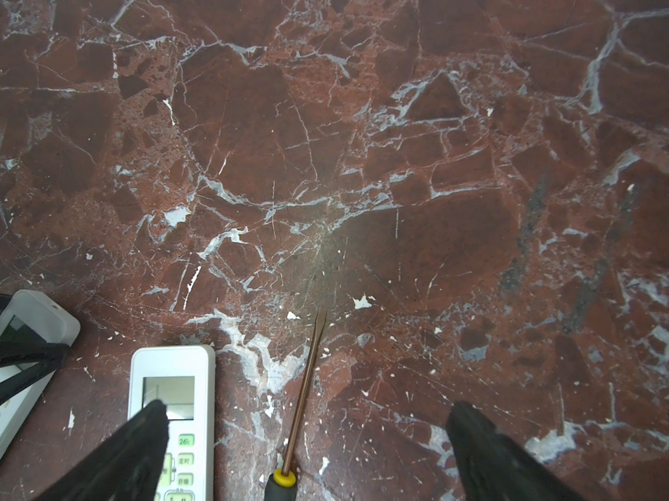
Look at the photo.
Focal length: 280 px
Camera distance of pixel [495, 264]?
approx. 205 mm
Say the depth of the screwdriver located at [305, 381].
approx. 187 mm
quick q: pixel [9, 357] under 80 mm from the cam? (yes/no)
no
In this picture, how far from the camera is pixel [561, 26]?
approx. 241 mm
